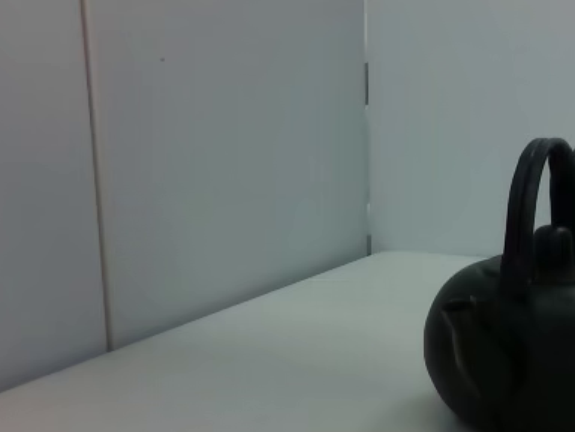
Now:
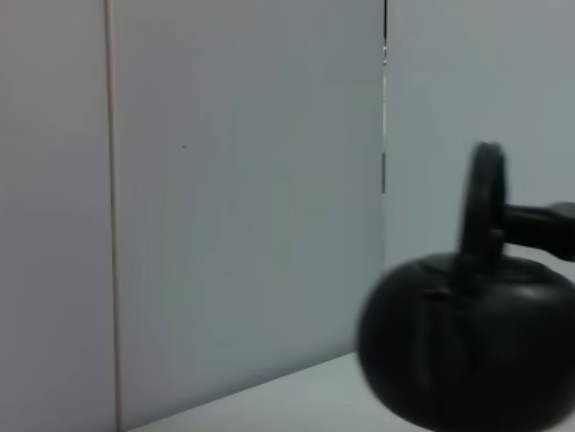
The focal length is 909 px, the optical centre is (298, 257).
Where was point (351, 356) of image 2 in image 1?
[340, 266]
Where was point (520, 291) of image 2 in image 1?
moved
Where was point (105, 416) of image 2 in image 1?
[95, 333]
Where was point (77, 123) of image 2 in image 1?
[49, 34]
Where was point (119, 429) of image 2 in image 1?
[110, 346]
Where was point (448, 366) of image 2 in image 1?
moved
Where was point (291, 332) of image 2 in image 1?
[279, 244]
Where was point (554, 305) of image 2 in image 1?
moved
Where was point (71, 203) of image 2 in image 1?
[48, 118]
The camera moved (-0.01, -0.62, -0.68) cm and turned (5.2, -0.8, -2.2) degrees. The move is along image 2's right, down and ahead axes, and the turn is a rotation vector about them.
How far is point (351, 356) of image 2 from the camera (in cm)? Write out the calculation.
In image 1: (340, 266)
Lens distortion: small
Corrected for the turn = (340, 266) rotated by (-5.2, 0.8, 2.2) degrees = (351, 351)
Disparity in y = 351 - 356 = -5 px, too small to triangulate
Depth: about 92.4 cm
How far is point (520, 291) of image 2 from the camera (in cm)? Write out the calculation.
In image 1: it moved, so can't triangulate
Depth: about 42.0 cm
